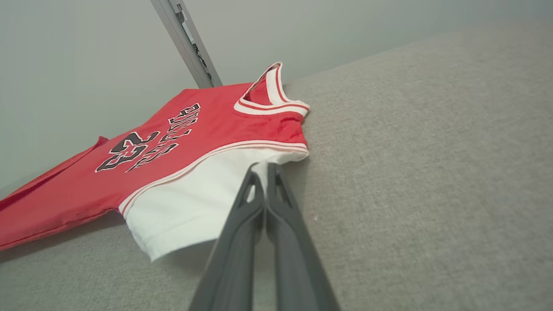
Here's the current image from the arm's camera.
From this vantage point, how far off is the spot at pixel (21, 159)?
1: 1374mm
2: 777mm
2: 777mm
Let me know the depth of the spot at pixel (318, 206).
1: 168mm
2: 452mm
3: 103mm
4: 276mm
1: 168mm
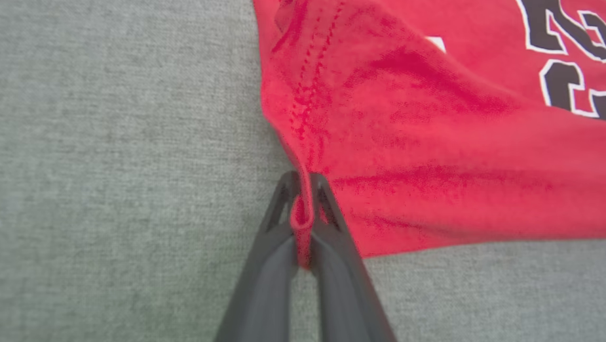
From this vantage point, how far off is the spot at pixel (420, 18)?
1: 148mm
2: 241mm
1: 148mm
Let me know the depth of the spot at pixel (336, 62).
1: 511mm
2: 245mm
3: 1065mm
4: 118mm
4: 118mm
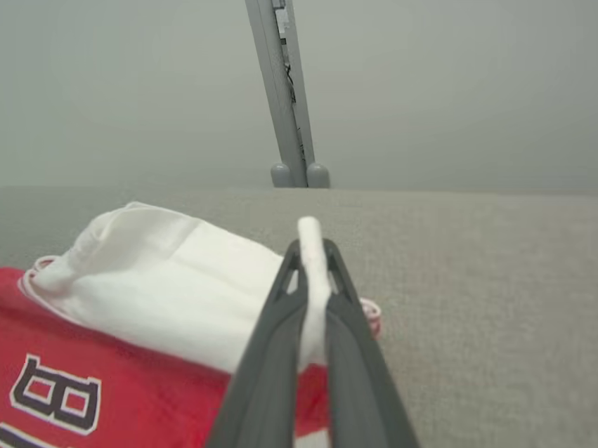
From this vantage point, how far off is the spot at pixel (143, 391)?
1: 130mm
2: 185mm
2: 185mm
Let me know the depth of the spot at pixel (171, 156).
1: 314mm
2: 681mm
2: 681mm
